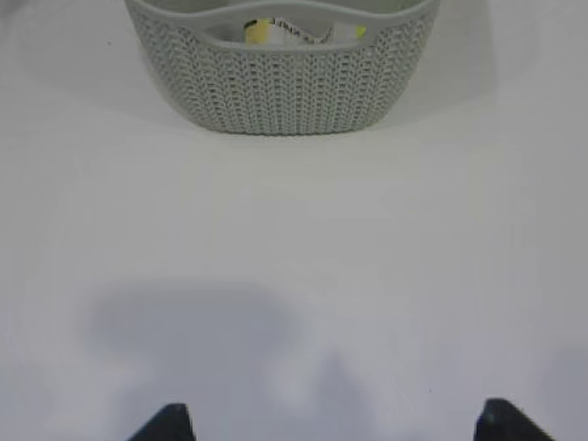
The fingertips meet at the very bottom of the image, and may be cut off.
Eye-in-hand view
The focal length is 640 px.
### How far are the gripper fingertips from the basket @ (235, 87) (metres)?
0.229 metres

